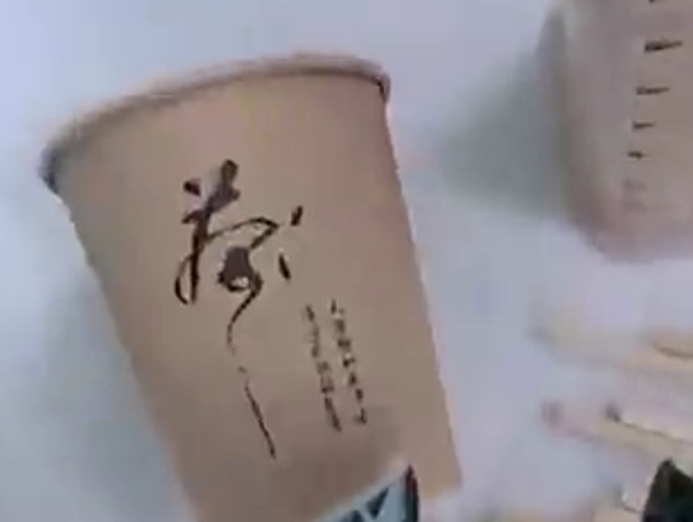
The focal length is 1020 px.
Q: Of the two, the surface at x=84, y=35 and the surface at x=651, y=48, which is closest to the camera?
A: the surface at x=651, y=48
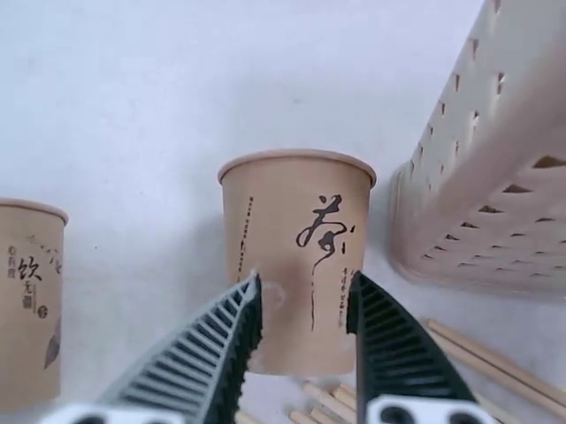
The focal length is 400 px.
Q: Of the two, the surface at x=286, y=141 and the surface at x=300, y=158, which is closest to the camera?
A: the surface at x=300, y=158
